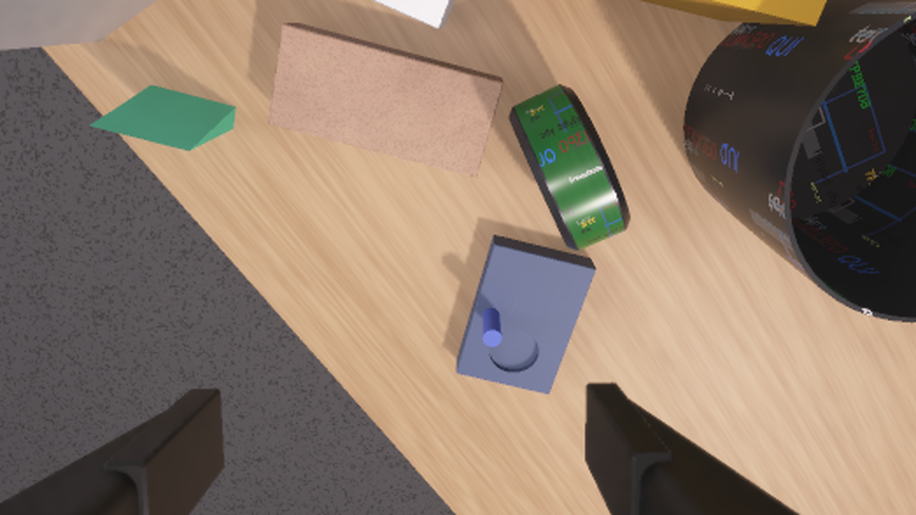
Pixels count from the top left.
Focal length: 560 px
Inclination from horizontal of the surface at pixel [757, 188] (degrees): 90
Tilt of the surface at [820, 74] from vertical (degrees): 0
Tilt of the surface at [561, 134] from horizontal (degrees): 40
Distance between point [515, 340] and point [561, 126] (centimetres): 17
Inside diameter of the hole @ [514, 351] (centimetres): 3
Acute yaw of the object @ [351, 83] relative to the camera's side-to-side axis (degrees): 15
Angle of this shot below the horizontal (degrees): 66
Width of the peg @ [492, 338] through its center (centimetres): 1
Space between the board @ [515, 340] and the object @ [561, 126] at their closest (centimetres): 3
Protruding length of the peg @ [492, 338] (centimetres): 3
